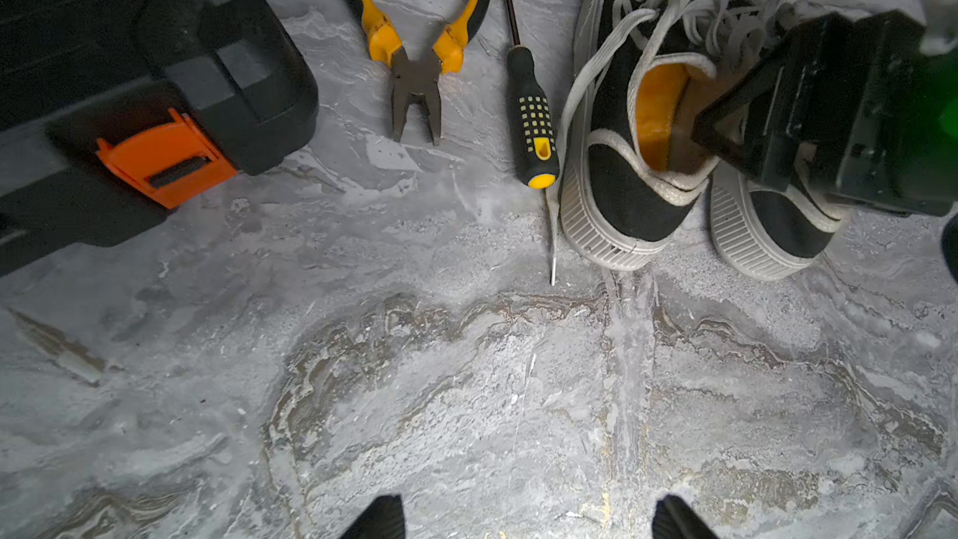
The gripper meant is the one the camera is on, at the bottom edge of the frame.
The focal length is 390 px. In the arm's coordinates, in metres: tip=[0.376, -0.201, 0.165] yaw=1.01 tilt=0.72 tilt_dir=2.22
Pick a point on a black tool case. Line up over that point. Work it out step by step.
Black tool case: at (134, 91)
Where the gripper would land: (458, 438)
Offset right in the image: about -0.138 m
Offset up in the image: about 0.133 m
Image right, in the arm's axes = (cos(yaw), sin(yaw)) = (cos(1.01), sin(1.01)) = (0.532, 0.847)
Image up, in the arm's axes = (-sin(yaw), cos(yaw)) = (-0.847, 0.532)
Move = offset right * image right + offset up * image up = -0.138 * (0.532, 0.847) + 0.133 * (-0.847, 0.532) = (-0.186, -0.046) m
Goal = tip + move = (0.376, -0.201) + (-0.186, -0.046) = (0.190, -0.247) m
Distance to move = sqrt((-0.186)^2 + (-0.046)^2) = 0.192 m
Already lined up (within 0.02 m)? 0.192 >= 0.02, so no
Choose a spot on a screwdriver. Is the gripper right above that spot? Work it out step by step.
Screwdriver: at (531, 122)
Where the gripper would land: (458, 438)
Offset right in the image: about 0.037 m
Offset up in the image: about 0.186 m
Image right, in the arm's axes = (cos(yaw), sin(yaw)) = (cos(1.01), sin(1.01)) = (0.532, 0.847)
Image up, in the arm's axes = (-sin(yaw), cos(yaw)) = (-0.847, 0.532)
Move = offset right * image right + offset up * image up = 0.037 * (0.532, 0.847) + 0.186 * (-0.847, 0.532) = (-0.138, 0.130) m
Goal = tip + move = (0.376, -0.201) + (-0.138, 0.130) = (0.238, -0.071) m
Distance to move = sqrt((-0.138)^2 + 0.130^2) = 0.190 m
Lined up (within 0.02 m)? 0.190 >= 0.02, so no
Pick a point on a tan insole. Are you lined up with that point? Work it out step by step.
Tan insole: at (684, 132)
Where the gripper would land: (458, 438)
Offset right in the image: about 0.144 m
Offset up in the image: about 0.191 m
Image right, in the arm's axes = (cos(yaw), sin(yaw)) = (cos(1.01), sin(1.01)) = (0.532, 0.847)
Image up, in the arm's axes = (-sin(yaw), cos(yaw)) = (-0.847, 0.532)
Move = offset right * image right + offset up * image up = 0.144 * (0.532, 0.847) + 0.191 * (-0.847, 0.532) = (-0.085, 0.224) m
Goal = tip + move = (0.376, -0.201) + (-0.085, 0.224) = (0.291, 0.023) m
Distance to move = sqrt((-0.085)^2 + 0.224^2) = 0.240 m
Lined up (within 0.02 m)? 0.240 >= 0.02, so no
